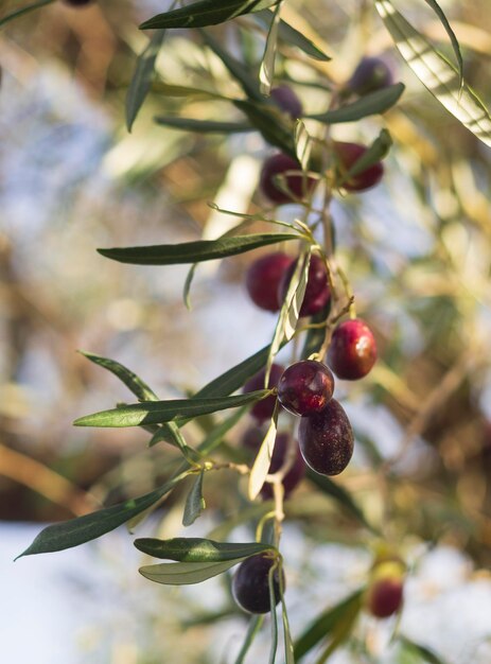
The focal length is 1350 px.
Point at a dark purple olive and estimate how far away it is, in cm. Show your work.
Position in the image: (327, 439)
Endpoints: (326, 474), (331, 399)
Size in the image = sqrt((331 - 326)^2 + (474 - 399)^2) = 75 px
True size: about 2.0 cm
Depth = focal length * true size / size in the image = 1350 * 2.0 / 75 = 36.0 cm
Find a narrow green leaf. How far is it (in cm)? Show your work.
Position in the image: (195, 248)
Endpoints: (102, 255), (297, 238)
Size in the image = sqrt((297 - 102)^2 + (255 - 238)^2) = 196 px
True size: about 5.6 cm
Depth = focal length * true size / size in the image = 1350 * 5.6 / 196 = 38.6 cm
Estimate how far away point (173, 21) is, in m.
0.357
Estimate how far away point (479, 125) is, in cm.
36.3
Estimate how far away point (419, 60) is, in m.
0.384
